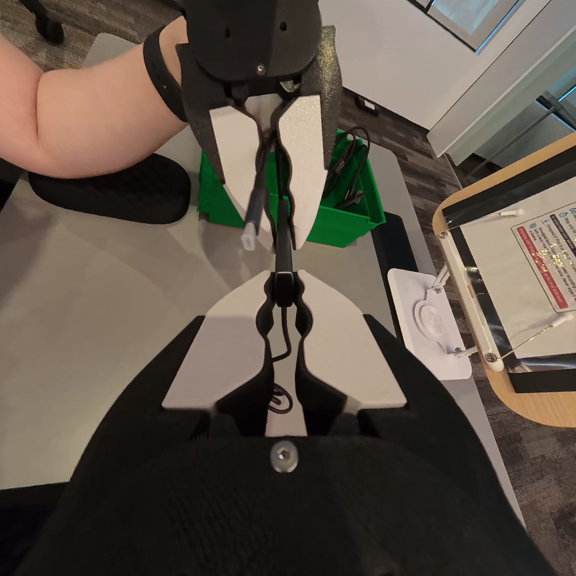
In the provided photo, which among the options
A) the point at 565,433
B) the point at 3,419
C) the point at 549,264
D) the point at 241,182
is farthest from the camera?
the point at 565,433

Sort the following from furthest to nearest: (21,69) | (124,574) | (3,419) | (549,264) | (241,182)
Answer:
1. (549,264)
2. (21,69)
3. (3,419)
4. (241,182)
5. (124,574)

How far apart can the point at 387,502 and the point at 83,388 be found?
314mm

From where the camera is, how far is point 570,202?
0.986 ft

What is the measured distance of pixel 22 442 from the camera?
0.714ft

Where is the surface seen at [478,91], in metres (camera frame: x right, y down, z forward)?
(1.975, -2.040, 2.511)

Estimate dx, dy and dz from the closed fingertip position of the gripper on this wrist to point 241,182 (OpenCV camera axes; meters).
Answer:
(-0.028, -0.060, 0.008)

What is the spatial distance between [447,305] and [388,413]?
0.575 m

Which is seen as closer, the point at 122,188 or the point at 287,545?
the point at 287,545

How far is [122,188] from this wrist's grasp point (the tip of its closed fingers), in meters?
0.321

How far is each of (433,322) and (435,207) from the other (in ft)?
7.621

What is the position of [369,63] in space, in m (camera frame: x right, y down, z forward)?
(0.793, -2.184, 2.353)

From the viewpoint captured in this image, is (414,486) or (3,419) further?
(3,419)

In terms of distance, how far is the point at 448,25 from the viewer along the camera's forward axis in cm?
218.4

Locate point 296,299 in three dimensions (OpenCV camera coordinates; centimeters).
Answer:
(0.4, 0.6, 12.5)

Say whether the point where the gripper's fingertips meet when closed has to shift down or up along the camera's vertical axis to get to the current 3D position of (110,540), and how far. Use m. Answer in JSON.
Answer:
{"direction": "down", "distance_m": 0.048}

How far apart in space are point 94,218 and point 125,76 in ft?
0.568

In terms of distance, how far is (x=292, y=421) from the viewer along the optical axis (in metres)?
0.315

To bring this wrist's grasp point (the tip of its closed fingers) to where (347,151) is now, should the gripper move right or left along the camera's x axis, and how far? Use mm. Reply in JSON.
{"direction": "right", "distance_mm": 118}

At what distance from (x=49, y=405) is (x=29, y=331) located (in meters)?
0.079

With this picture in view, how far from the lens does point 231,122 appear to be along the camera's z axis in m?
0.143

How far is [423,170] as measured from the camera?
8.454ft

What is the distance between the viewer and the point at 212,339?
8.4 cm

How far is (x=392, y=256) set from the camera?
0.540 meters

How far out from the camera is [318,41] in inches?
5.18

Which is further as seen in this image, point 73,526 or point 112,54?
point 112,54

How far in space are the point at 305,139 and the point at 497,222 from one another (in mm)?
354
